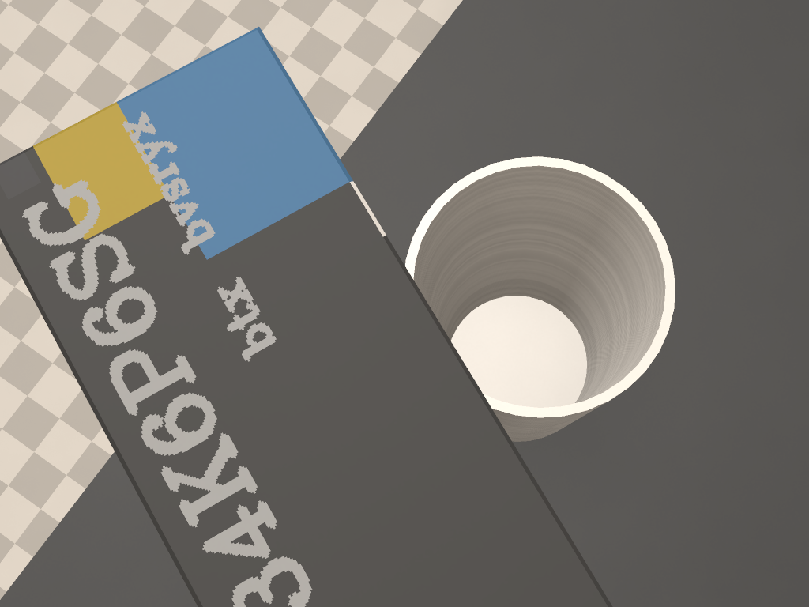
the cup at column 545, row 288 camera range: 21.7 inches.
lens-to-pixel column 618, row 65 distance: 23.3 inches.
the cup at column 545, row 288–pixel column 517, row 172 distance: 3.6 inches.
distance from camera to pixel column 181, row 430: 10.2 inches.
